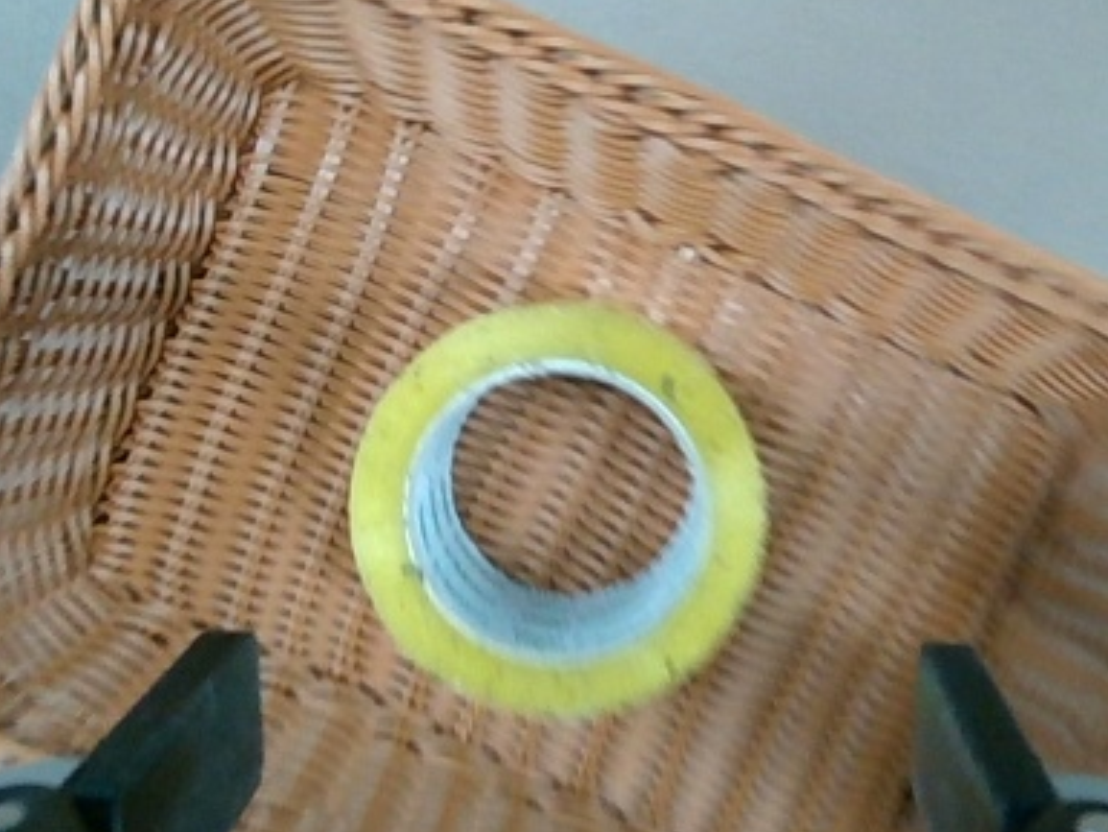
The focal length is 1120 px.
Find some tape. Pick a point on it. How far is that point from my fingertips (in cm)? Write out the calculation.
Where the fingertips would meet: at (589, 702), depth ≈ 16.4 cm
Tape: at (513, 643), depth ≈ 31.1 cm
Ahead = object depth - fingertip depth = 31.1 - 16.4 = 14.7 cm
Right of the fingertips ≈ -3.0 cm
Down from the fingertips ≈ 3.9 cm
Straight-line distance = sqrt(ahead^2 + right^2 + down^2) = sqrt(14.7^2 + (-3.0)^2 + 3.9^2) = 15.5 cm
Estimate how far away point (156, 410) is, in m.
0.35
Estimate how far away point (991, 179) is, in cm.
35.6
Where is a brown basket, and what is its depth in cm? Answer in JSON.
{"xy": [300, 154], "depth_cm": 34.9}
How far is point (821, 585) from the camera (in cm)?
35.5
